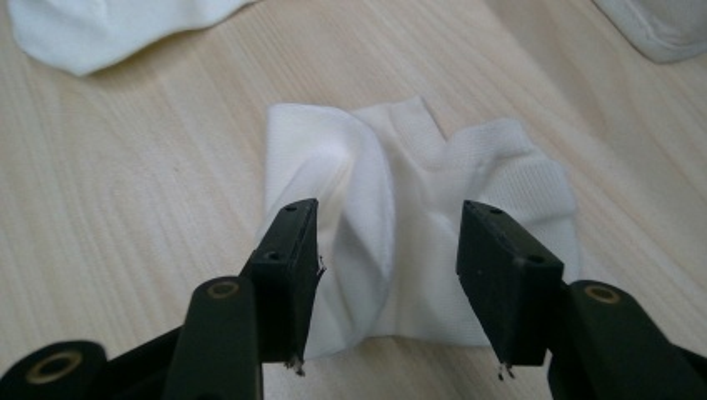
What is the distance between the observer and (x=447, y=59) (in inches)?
5.76

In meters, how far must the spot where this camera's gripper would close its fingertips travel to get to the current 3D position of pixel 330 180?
0.021

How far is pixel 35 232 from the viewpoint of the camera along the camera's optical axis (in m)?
0.143

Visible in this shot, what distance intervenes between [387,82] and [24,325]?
16.8 cm

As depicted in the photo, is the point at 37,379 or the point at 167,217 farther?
the point at 167,217

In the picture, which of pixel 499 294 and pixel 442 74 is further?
pixel 442 74

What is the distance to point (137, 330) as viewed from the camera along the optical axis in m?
0.132

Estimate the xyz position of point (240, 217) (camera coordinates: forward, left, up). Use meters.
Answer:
(0.138, 0.043, -0.007)

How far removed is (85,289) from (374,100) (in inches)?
5.23

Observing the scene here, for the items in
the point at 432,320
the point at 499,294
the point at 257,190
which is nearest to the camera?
the point at 499,294

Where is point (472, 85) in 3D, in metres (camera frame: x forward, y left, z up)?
(0.143, -0.047, 0.045)

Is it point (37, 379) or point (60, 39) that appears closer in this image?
point (37, 379)

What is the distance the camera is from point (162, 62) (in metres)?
0.156

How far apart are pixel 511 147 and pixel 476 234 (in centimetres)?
5.0

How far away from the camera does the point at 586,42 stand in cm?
14.3

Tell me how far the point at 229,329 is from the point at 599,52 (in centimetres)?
16.5

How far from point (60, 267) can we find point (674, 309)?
222mm

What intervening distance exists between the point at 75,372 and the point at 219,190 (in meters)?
0.096

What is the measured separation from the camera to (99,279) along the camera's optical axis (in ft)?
0.451

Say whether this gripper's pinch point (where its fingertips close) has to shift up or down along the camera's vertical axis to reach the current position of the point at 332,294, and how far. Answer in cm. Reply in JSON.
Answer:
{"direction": "down", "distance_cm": 2.2}

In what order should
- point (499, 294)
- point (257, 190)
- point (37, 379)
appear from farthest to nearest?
point (257, 190), point (499, 294), point (37, 379)

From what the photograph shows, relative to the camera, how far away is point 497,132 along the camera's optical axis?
12.0 cm

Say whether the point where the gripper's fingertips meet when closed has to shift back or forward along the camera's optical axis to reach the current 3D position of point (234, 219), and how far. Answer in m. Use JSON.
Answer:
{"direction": "forward", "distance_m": 0.026}

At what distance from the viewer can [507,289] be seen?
0.072m

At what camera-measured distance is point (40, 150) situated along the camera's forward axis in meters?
0.151

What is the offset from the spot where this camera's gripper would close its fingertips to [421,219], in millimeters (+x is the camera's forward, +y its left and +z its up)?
(11, -14, 0)

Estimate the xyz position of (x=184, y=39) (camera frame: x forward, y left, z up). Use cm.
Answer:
(15.8, 7.4, 7.0)
